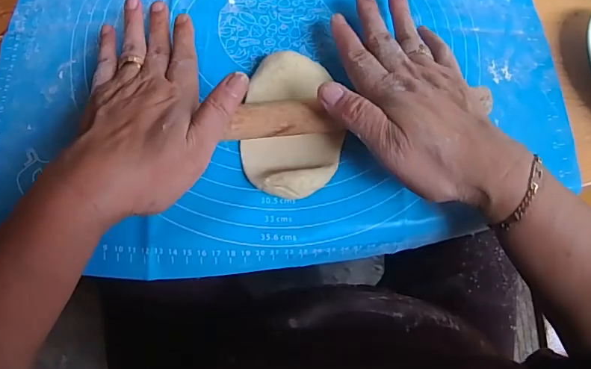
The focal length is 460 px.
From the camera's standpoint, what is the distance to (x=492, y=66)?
35.4 cm

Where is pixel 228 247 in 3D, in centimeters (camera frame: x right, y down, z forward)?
(-4.5, 4.3, 31.1)

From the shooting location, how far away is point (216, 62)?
34.3 cm

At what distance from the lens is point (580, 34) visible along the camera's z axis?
1.203 feet

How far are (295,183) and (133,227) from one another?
0.12 meters

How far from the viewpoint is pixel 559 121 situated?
1.135 ft

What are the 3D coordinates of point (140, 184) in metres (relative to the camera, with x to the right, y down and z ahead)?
(-0.086, 0.002, 0.246)

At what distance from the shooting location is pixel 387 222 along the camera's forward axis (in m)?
0.32

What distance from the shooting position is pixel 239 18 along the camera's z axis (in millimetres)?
351

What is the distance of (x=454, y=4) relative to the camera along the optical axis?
1.210 feet

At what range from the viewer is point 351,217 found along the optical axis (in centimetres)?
31.7

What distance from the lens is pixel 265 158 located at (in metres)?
0.32

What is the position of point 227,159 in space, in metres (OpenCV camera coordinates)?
(-0.048, -0.017, 0.322)
